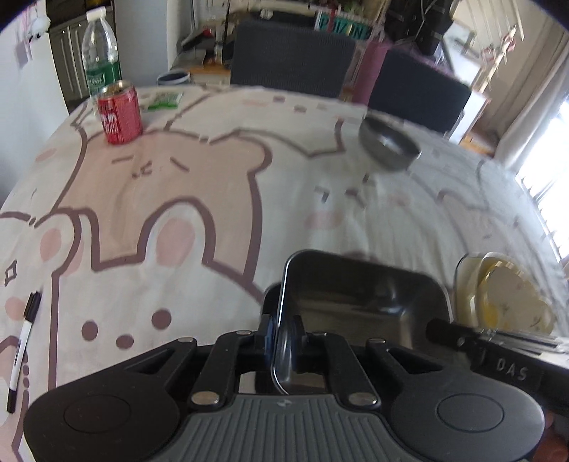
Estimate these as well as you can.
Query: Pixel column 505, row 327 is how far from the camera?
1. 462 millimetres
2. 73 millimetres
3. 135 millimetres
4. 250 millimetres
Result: 4.
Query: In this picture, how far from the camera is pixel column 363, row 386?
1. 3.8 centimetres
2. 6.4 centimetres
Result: 2.
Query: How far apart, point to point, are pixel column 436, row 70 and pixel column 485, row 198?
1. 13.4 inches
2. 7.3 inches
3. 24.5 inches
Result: 3.
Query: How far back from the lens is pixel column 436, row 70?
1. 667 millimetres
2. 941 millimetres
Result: 1.
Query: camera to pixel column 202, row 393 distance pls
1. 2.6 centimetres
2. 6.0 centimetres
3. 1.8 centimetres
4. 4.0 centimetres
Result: 2.
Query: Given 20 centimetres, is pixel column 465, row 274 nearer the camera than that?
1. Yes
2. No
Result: 2.
